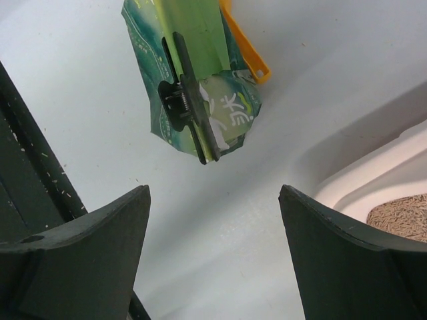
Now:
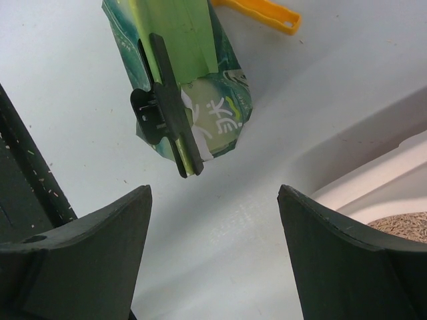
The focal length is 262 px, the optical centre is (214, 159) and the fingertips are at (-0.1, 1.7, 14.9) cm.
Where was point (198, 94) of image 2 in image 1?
[213, 89]
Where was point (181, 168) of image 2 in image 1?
[201, 155]
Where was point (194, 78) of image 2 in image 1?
[209, 74]
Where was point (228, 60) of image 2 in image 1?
[237, 61]
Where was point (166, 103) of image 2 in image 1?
[190, 93]
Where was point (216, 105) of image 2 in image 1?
[229, 99]
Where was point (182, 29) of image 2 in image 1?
[198, 29]
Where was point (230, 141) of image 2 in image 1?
[243, 133]
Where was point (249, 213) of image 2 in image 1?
[257, 208]
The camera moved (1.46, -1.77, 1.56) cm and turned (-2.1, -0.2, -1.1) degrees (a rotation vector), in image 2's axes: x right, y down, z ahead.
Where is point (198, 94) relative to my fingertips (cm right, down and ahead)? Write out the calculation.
Same point in image 1: (213, 89)
Lens distortion: small
Corrected for the turn = (213, 89) rotated by (2.1, 0.2, 1.1) degrees = (215, 79)
Shift in x = 215 - 198 = 17 px
Pixels from centre = 215 - 214 = 1 px
Depth = (focal length × move right - pixels from centre × move ahead) / shift = (262 × 1.46 - 1 × 1.56) / 17 = (382.52 - 1.56) / 17 = 380.96 / 17 = 22.4 cm
Right of the camera = (x - centre x) × depth / focal length = (198 - 214) × 22.4 / 262 = -1.4 cm
Down from the camera = (y - centre y) × depth / focal length = (94 - 159) × 22.4 / 262 = -5.6 cm
From the fingertips = (right, down, depth) - fingertips = (-1.4, -5.6, 22.4) - (-0.1, 1.7, 14.9) = (-1.3, -7.3, 7.5) cm
Would closing now pinch that exact spot? no
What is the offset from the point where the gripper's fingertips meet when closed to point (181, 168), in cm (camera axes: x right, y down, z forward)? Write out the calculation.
Same point in image 1: (201, 155)
Lens distortion: small
Corrected for the turn = (201, 155) rotated by (2.1, 0.2, 1.1) degrees = (202, 145)
Shift in y = 145 - 168 = -23 px
Pixels from centre = 145 - 159 = -14 px
Depth = (focal length × move down - pixels from centre × move ahead) / shift = (262 × (-1.77) - (-14) × 1.56) / (-23) = (-463.74 - (-21.84)) / (-23) = -441.9 / (-23) = 19.2 cm
Right of the camera = (x - centre x) × depth / focal length = (181 - 214) × 19.2 / 262 = -2.4 cm
Down from the camera = (y - centre y) × depth / focal length = (168 - 159) × 19.2 / 262 = 0.7 cm
From the fingertips = (right, down, depth) - fingertips = (-2.4, 0.7, 19.2) - (-0.1, 1.7, 14.9) = (-2.3, -1.0, 4.3) cm
Would closing now pinch that exact spot? no
